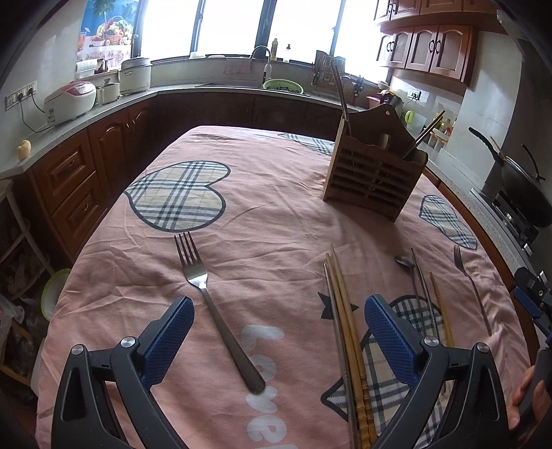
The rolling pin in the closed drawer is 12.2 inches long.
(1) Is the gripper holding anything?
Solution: No, the gripper doesn't appear to be holding anything.
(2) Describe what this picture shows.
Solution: A black gripper with blue pads is over a cloth-covered table with forks, chopsticks and other utensils, plus a brown holder, in a room with dark wooden cabinets.
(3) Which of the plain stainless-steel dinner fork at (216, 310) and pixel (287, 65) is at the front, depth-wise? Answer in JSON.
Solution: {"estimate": "plain stainless-steel dinner fork at (216, 310)"}
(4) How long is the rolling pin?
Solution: The rolling pin is 12.2 inches long.
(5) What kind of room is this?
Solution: A kitchen
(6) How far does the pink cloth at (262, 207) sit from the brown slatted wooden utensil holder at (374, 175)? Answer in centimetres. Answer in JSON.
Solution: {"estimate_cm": 18.5}
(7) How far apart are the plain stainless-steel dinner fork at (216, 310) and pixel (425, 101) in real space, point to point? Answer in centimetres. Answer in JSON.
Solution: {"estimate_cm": 194.0}
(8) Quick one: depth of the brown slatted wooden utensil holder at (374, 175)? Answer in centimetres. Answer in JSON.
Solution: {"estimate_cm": 31.3}
